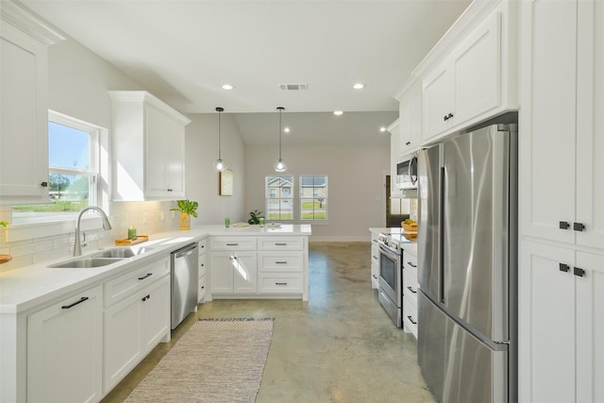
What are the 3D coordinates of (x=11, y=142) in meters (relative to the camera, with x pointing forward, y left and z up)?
(1.53, 1.52, 0.31)

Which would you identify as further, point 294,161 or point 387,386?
point 294,161

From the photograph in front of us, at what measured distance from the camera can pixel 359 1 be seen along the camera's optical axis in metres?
1.94

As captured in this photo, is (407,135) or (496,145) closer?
(496,145)

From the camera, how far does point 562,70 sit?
1.12m

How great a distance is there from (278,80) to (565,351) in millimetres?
3106

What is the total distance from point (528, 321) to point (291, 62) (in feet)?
8.66

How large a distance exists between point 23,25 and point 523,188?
2650 millimetres

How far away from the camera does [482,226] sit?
1.45 meters

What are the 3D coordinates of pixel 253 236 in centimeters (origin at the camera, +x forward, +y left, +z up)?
(380, 63, -45)

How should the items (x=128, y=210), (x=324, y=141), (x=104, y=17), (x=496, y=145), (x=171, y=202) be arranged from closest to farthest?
(x=496, y=145), (x=104, y=17), (x=128, y=210), (x=171, y=202), (x=324, y=141)

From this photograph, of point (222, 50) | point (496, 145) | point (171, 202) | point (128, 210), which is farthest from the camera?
point (171, 202)

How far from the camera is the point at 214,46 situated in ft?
8.20

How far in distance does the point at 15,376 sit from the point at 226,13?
236 cm

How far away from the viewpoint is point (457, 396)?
5.46 feet

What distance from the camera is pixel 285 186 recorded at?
29.8ft

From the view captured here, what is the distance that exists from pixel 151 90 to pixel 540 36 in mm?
3745

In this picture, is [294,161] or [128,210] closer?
[128,210]

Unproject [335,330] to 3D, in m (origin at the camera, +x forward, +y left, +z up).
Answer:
(3.02, -0.35, -1.34)

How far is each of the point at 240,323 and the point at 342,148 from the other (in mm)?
6768

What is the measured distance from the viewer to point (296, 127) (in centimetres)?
816

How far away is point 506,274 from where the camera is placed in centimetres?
138

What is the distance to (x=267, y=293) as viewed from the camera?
12.6 feet
